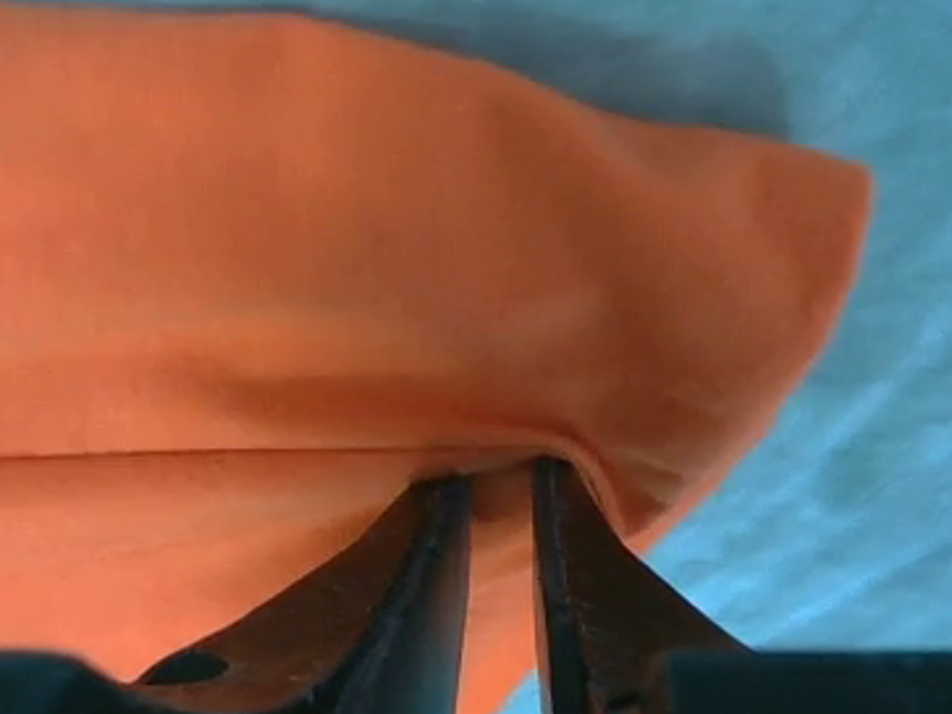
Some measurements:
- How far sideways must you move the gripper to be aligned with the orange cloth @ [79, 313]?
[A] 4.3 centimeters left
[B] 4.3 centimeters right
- [A]
